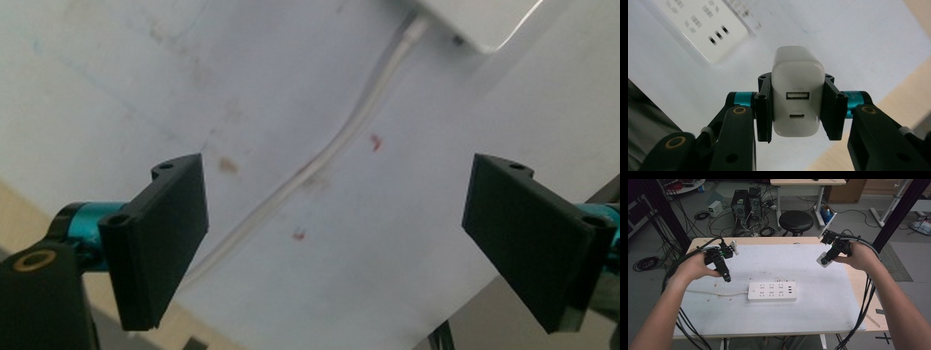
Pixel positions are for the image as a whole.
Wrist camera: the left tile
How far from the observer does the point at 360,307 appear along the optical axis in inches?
11.52

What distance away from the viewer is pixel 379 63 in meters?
0.23

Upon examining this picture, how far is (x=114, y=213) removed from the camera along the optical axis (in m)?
0.07

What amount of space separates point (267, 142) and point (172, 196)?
17.1cm

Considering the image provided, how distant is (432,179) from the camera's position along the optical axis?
0.827ft

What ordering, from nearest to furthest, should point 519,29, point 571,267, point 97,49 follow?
point 571,267, point 519,29, point 97,49

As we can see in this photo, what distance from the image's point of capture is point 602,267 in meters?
0.07

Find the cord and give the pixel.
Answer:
[326,150]

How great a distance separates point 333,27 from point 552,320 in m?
0.20

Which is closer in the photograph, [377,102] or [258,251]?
[377,102]

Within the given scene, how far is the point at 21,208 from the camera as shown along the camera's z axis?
0.984 ft

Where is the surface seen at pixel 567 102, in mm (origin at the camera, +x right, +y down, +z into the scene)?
(170, -48, 227)

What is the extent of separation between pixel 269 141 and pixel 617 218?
0.673 ft

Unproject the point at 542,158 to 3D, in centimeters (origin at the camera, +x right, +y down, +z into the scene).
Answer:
(16.3, -1.2, 24.0)

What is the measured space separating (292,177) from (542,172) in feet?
0.58

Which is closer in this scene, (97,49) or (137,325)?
(137,325)

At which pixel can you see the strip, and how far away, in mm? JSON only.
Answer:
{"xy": [476, 11], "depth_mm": 189}

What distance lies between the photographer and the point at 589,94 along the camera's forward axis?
0.22 metres

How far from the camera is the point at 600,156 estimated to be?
0.24 meters
